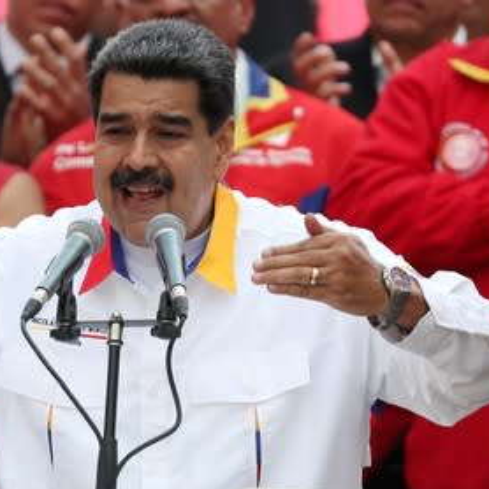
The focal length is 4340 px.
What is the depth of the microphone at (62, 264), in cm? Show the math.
Edge pixels: (101, 226), (21, 316)
Physical size across the view: about 23.7 cm
Size in the image = sqrt((101 - 21)^2 + (316 - 226)^2) = 120 px
Distance from the camera = focal length * physical size / size in the image = 4340 * 23.7 / 120 = 857.1 cm
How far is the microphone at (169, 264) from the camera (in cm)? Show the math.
Edge pixels: (172, 214), (176, 316)
Physical size across the view: about 20.3 cm
Size in the image = sqrt((176 - 172)^2 + (316 - 214)^2) = 102 px
Distance from the camera = focal length * physical size / size in the image = 4340 * 20.3 / 102 = 863.7 cm
